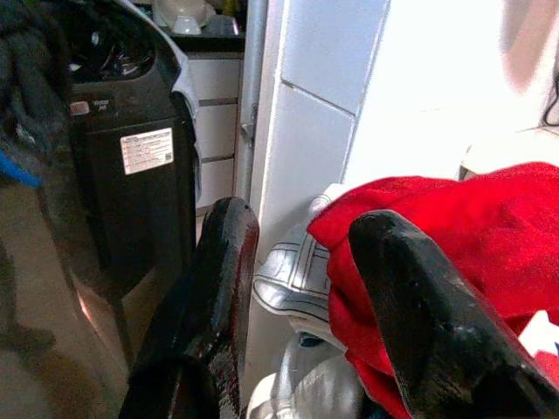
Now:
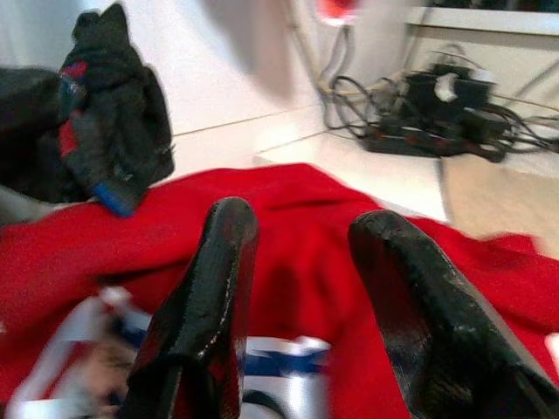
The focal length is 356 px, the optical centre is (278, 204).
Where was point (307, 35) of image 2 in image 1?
out of view
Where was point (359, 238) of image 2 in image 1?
on the gripper
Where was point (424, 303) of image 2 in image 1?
on the gripper
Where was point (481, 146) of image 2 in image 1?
out of view
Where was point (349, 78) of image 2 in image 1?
out of view
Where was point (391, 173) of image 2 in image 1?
out of view
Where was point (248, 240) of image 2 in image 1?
on the gripper
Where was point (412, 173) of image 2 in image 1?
out of view
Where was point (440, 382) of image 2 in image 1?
on the gripper
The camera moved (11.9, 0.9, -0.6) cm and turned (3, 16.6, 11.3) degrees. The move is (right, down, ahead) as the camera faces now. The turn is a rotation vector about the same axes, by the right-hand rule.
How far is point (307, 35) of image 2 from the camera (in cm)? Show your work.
In image 1: out of view, so can't triangulate
Depth: about 46.2 cm
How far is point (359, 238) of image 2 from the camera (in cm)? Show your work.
In image 1: it moves with the camera, so can't triangulate
Depth: about 9.3 cm
